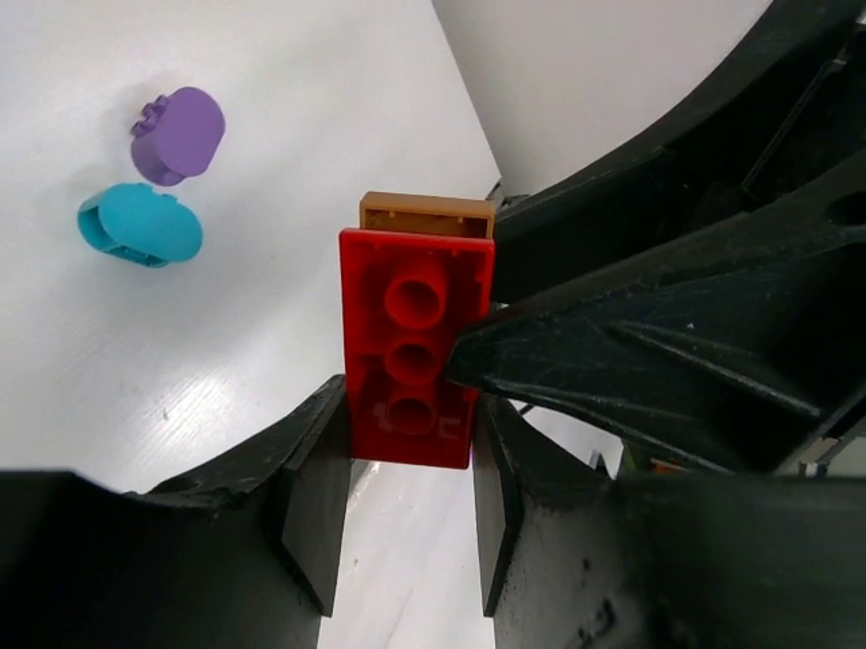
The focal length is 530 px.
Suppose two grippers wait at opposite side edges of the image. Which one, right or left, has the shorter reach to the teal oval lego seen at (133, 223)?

left

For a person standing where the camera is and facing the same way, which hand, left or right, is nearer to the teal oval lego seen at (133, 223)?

left

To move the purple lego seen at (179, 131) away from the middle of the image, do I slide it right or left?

left

